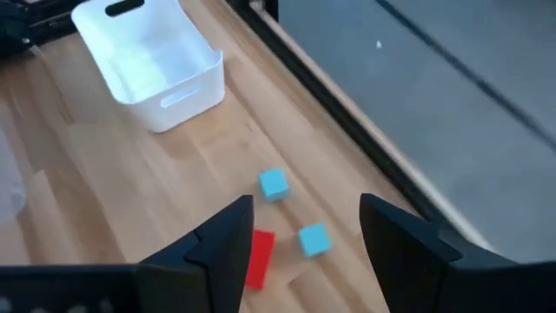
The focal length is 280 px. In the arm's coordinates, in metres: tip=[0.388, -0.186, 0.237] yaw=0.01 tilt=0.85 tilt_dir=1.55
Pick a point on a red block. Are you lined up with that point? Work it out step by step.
Red block: at (263, 237)
Spot straight below the gripper: (286, 272)
Offset right in the picture ≈ -0.027 m
Offset up in the picture ≈ 0.033 m
Picture right, in the arm's axes = (cos(yaw), sin(yaw)) = (cos(0.01), sin(0.01)) = (1.000, 0.010)
Picture up, in the arm's axes = (-sin(yaw), cos(yaw)) = (-0.010, 1.000)
Move = offset right × picture right + offset up × picture up = -0.027 × (1.000, 0.010) + 0.033 × (-0.010, 1.000) = (-0.027, 0.033) m
Goal = tip + move = (0.388, -0.186) + (-0.027, 0.033) = (0.361, -0.153) m
Distance to move = √((-0.027)² + 0.033²) = 0.043 m
Lined up (within 0.02 m)? 0.043 ≥ 0.02, so no
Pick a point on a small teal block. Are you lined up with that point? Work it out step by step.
Small teal block: at (273, 182)
Spot straight below the gripper: (286, 272)
Offset right in the picture ≈ -0.017 m
Offset up in the picture ≈ 0.098 m
Picture right, in the arm's axes = (cos(yaw), sin(yaw)) = (cos(0.01), sin(0.01)) = (1.000, 0.010)
Picture up, in the arm's axes = (-sin(yaw), cos(yaw)) = (-0.010, 1.000)
Move = offset right × picture right + offset up × picture up = -0.017 × (1.000, 0.010) + 0.098 × (-0.010, 1.000) = (-0.018, 0.098) m
Goal = tip + move = (0.388, -0.186) + (-0.018, 0.098) = (0.370, -0.088) m
Distance to move = √((-0.018)² + 0.098²) = 0.100 m
Lined up (within 0.02 m)? 0.100 ≥ 0.02, so no
